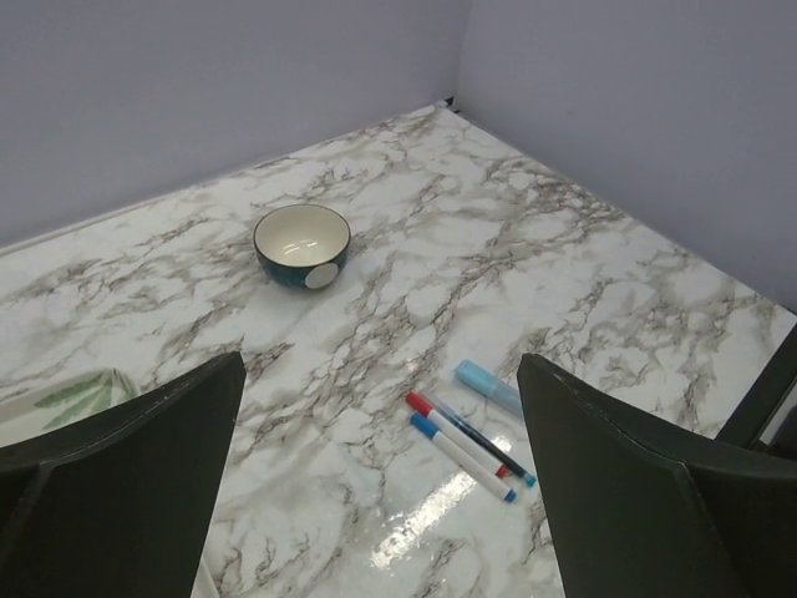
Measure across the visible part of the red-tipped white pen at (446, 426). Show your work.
True span: about 12.4 cm
Opposite edges: (407, 394), (505, 475)
Span in the image = sqrt((505 - 407)^2 + (475 - 394)^2) = 127 px
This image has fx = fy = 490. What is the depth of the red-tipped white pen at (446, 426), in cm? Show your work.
Distance from the camera = focal length * true span / span in the image = 490 * 12.4 / 127 = 47.8 cm
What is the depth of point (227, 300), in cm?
57.8
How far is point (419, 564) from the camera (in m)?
0.407
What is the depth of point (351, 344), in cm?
55.2
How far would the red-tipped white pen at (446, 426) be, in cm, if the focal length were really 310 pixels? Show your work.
Distance from the camera = focal length * true span / span in the image = 310 * 12.4 / 127 = 30.3 cm
